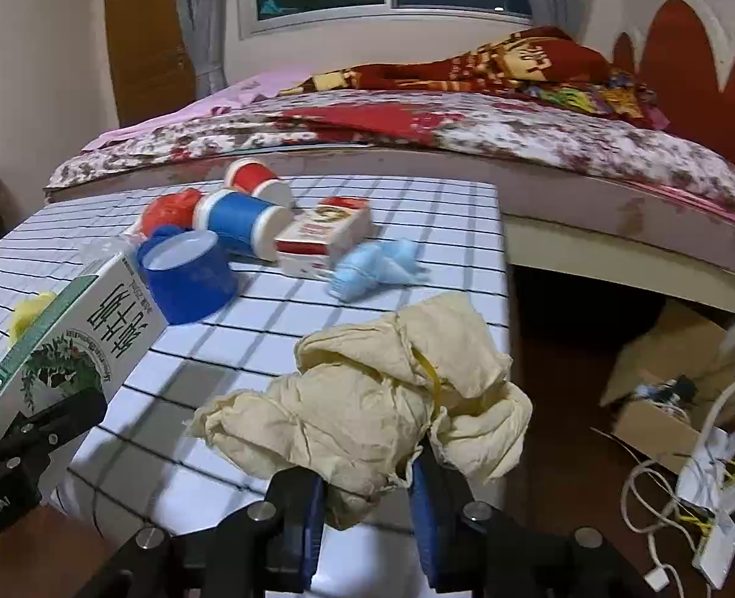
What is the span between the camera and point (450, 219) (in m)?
0.40

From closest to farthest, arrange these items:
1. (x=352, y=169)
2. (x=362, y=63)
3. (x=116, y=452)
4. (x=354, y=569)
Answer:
(x=354, y=569), (x=116, y=452), (x=352, y=169), (x=362, y=63)

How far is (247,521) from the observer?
0.07 meters

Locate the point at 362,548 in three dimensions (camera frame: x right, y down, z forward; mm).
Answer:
(-2, 106, 134)

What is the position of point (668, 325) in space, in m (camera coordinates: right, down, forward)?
(0.711, 0.038, 0.669)

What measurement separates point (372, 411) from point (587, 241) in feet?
2.10

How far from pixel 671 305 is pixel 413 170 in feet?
2.19

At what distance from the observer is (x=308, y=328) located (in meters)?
0.26

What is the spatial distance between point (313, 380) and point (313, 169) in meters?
0.59

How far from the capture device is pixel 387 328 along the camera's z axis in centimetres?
10.8

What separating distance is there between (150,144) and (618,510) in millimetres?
1230

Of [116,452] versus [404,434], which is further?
[116,452]

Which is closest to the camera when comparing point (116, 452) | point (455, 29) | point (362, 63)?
point (116, 452)

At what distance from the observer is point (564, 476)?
1.874 ft

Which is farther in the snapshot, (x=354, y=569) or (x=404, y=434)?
(x=354, y=569)

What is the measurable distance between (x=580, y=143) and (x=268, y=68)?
1.96m

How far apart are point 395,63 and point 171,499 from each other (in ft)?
6.86

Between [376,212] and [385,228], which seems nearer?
[385,228]

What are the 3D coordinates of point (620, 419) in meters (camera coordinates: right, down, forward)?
(0.505, 0.222, 0.588)

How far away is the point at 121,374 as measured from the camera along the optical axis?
16.3 cm

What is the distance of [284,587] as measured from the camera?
0.189 ft

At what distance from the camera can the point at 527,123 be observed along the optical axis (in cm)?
55.7

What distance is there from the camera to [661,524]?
435 millimetres
